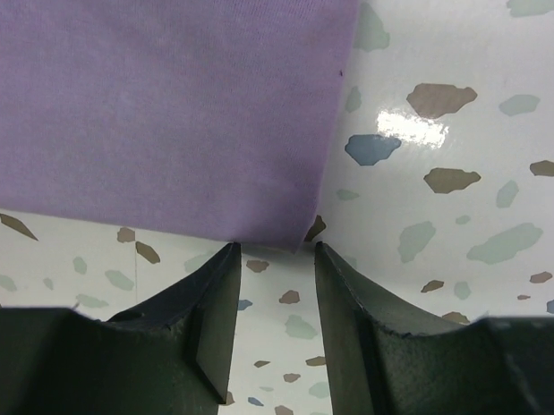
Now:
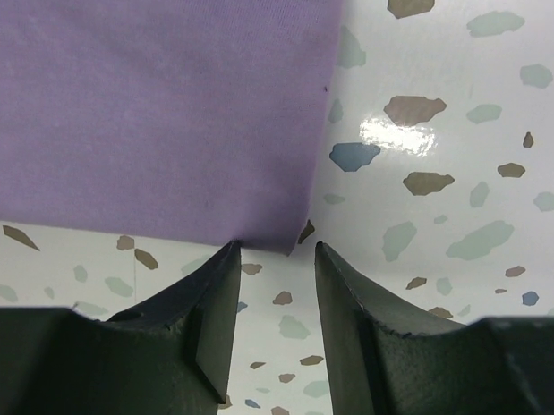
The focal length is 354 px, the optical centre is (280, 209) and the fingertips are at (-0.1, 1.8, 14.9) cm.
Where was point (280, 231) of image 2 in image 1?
[286, 229]
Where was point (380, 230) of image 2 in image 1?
[396, 229]
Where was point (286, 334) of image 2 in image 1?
[292, 334]
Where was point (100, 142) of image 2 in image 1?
[94, 126]
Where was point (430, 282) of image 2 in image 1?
[448, 285]
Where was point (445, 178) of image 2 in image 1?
[470, 175]
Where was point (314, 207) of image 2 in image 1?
[325, 204]
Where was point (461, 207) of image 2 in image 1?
[486, 207]
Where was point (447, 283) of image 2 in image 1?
[466, 287]
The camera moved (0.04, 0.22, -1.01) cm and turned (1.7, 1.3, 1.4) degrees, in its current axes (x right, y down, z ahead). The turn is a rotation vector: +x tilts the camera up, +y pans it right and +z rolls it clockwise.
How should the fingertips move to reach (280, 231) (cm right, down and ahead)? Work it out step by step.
In image 1: (286, 229)
Lens distortion: small
Corrected for the turn = (286, 229) rotated by (-1.7, -1.3, -1.4) degrees = (279, 239)
Disparity in y = 239 − 231 = 8 px, too small to triangulate
Depth by eye ≈ 15.4 cm
Right of the camera = (x − centre x) × depth / focal length = (280 − 280) × 15.4 / 354 = 0.0 cm
Down from the camera = (y − centre y) × depth / focal length = (231 − 209) × 15.4 / 354 = 1.0 cm
From the fingertips = (right, down, depth) − fingertips = (0.0, 1.0, 15.4) − (-0.1, 1.8, 14.9) = (0.1, -0.8, 0.5) cm
Would closing now pinch that exact spot? maybe
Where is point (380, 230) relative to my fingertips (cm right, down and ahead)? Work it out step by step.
In image 1: (396, 229)
Lens distortion: small
Corrected for the turn = (396, 229) rotated by (-1.7, -1.3, -1.4) degrees = (388, 237)
Disparity in x = 388 − 380 = 8 px, too small to triangulate
Depth by eye ≈ 15.3 cm
Right of the camera = (x − centre x) × depth / focal length = (380 − 280) × 15.3 / 354 = 4.3 cm
Down from the camera = (y − centre y) × depth / focal length = (230 − 209) × 15.3 / 354 = 0.9 cm
From the fingertips = (right, down, depth) − fingertips = (4.3, 0.9, 15.3) − (-0.1, 1.8, 14.9) = (4.4, -0.9, 0.4) cm
Would closing now pinch that exact spot? maybe
